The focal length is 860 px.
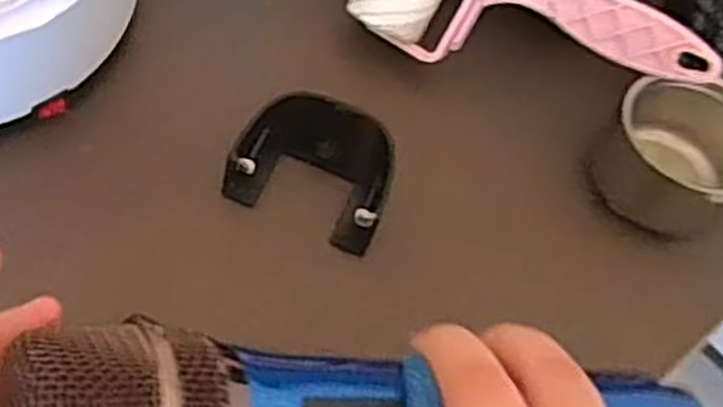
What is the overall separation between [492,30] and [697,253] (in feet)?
0.465

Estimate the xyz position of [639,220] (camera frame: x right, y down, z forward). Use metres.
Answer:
(0.127, 0.006, 0.454)

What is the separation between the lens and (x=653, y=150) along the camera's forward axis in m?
0.477

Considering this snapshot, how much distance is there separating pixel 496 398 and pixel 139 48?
0.892 feet

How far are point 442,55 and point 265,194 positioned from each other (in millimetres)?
120

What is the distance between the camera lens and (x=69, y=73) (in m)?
0.406

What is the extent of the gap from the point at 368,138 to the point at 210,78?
93 millimetres

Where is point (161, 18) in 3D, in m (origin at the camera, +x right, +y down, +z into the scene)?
(-0.108, -0.101, 0.453)

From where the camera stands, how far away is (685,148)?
1.546ft

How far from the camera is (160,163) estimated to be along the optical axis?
0.422 m

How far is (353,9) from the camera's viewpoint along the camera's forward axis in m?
0.462

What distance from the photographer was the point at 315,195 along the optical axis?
435 mm

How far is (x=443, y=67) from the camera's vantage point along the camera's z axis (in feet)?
1.527

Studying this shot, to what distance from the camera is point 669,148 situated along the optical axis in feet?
1.557

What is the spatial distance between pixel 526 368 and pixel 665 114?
241mm

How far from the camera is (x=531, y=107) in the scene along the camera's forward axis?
1.504 feet

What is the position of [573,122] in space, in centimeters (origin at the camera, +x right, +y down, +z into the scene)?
(10.0, -4.2, 45.9)
